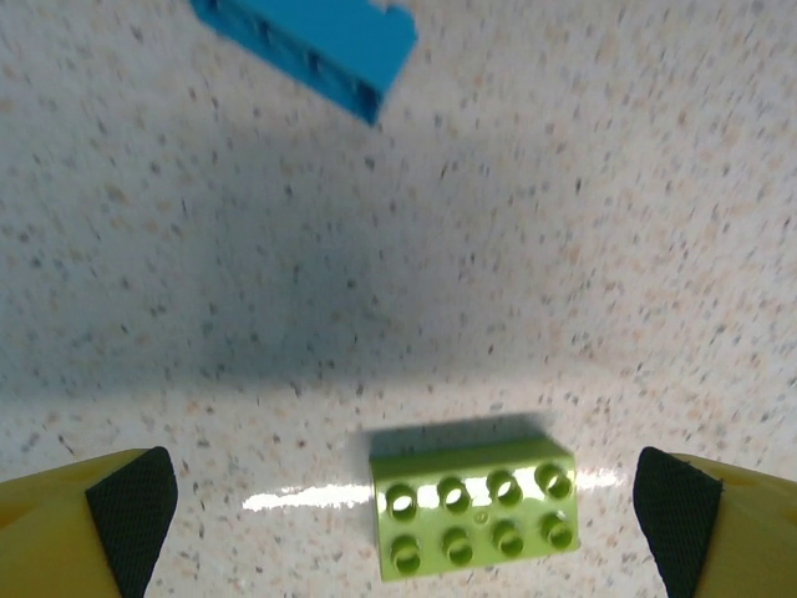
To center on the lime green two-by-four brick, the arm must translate right.
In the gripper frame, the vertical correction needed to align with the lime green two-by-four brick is five centimetres down.
